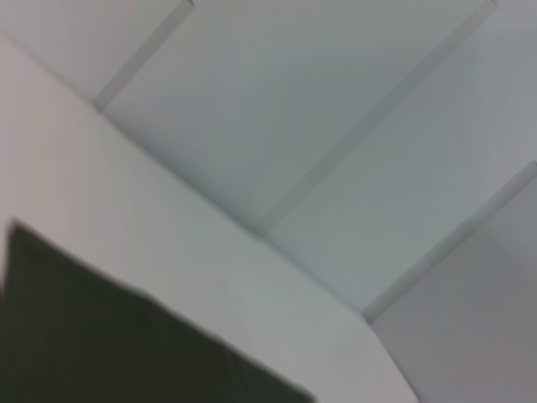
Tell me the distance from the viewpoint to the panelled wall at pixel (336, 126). approximately 36.6 inches
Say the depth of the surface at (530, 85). approximately 38.7 inches
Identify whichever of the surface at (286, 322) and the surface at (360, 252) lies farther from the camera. the surface at (360, 252)
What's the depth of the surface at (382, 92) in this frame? approximately 36.2 inches
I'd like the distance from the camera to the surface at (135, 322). approximately 17.6 inches
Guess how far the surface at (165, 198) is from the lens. approximately 29.9 inches
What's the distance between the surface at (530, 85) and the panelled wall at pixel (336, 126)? approximately 15.3 inches
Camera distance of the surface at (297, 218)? approximately 39.5 inches
